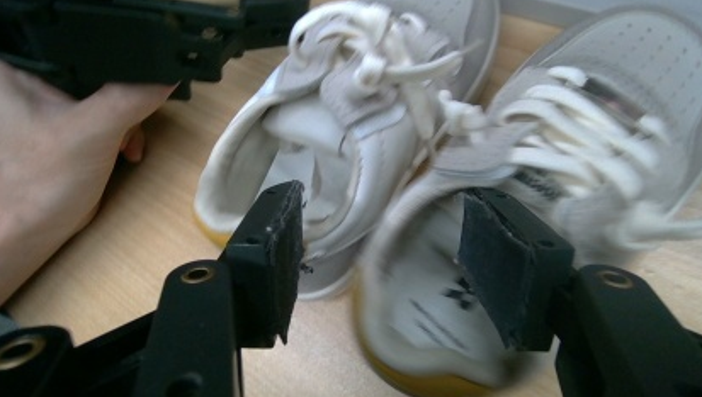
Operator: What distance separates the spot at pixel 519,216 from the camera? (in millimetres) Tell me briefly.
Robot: The spot at pixel 519,216 sits 88 millimeters from the camera.
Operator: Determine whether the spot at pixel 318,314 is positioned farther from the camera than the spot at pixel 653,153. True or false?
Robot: True.
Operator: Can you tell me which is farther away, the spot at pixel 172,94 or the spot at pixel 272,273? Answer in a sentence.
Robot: Between the spot at pixel 272,273 and the spot at pixel 172,94, the one that lies farther from the camera is the spot at pixel 172,94.
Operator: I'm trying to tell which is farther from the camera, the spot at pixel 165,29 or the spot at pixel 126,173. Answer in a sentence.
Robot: Ranking the spot at pixel 165,29 and the spot at pixel 126,173 by depth, the farther comes out as the spot at pixel 126,173.
